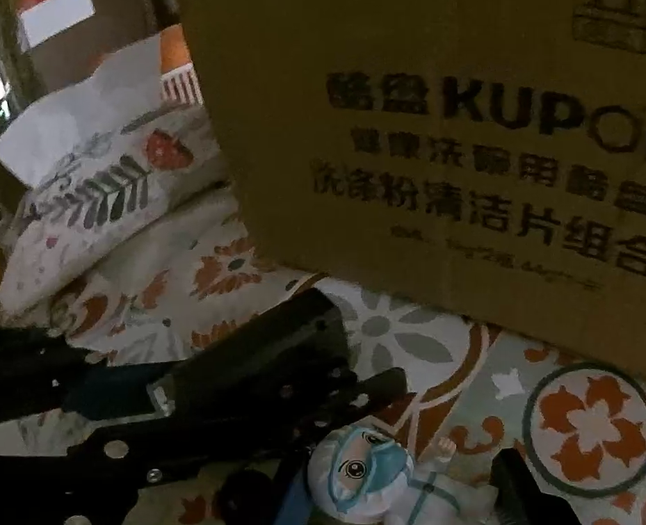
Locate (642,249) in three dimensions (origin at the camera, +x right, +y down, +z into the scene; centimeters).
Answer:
(8.4, -0.8, 9.2)

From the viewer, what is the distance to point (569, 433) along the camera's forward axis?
0.371ft

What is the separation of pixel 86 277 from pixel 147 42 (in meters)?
0.16

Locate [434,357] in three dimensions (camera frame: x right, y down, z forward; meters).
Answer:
(0.041, 0.034, 0.150)

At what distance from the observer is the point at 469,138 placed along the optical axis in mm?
107

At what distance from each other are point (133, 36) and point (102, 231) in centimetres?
191.4

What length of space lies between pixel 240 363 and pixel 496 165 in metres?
0.09

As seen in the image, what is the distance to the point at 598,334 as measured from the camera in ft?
0.39

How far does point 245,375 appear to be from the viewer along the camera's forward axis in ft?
0.42

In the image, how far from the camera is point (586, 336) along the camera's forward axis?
0.12 metres

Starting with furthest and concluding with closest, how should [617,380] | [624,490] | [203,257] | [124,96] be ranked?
[124,96] → [203,257] → [617,380] → [624,490]

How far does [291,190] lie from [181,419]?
0.09 metres

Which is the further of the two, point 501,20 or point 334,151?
point 334,151

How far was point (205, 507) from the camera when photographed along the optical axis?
4.96 inches

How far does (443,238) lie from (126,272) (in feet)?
0.67

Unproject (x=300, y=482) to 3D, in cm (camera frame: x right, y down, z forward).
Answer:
(-0.7, 5.4, 9.6)

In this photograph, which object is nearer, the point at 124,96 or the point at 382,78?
the point at 382,78

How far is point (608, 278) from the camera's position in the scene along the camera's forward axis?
0.10 m

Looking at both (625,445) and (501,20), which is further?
(625,445)

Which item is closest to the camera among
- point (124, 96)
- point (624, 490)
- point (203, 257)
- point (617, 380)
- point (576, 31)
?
point (576, 31)

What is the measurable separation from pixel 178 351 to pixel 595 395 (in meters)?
0.17

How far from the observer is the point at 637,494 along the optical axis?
0.294 feet

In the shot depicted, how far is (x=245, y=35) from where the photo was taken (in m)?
0.13
